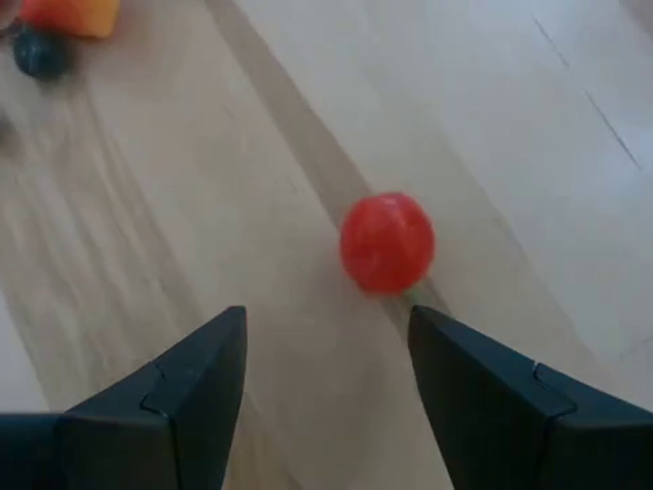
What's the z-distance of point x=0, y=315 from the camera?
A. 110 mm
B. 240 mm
A.
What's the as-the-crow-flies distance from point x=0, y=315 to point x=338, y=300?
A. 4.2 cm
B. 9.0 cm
B.
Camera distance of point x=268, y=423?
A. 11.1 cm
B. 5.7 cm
A.
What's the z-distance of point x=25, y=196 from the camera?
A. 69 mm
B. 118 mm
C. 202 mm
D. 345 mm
B.
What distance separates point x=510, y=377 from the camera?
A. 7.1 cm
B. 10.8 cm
A.
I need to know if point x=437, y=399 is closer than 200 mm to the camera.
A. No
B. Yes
B.
